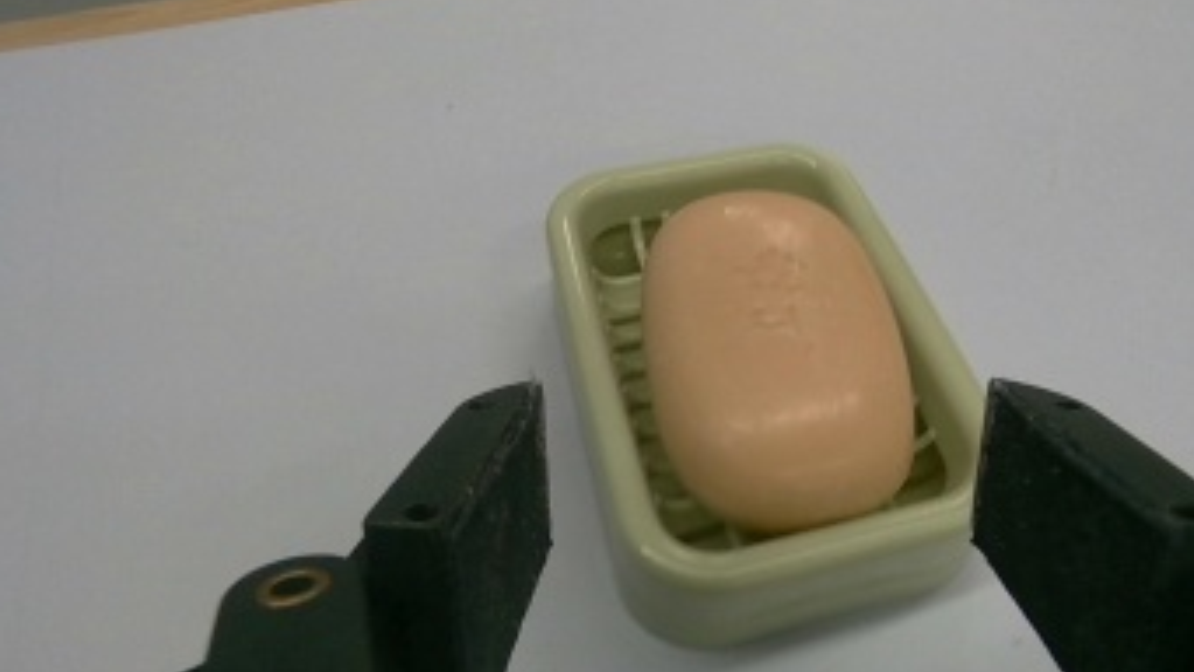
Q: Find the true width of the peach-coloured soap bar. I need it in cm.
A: 6 cm
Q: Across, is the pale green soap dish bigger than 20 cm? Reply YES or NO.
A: NO
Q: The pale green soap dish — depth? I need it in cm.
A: 15 cm
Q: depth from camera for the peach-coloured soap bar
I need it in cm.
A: 16 cm
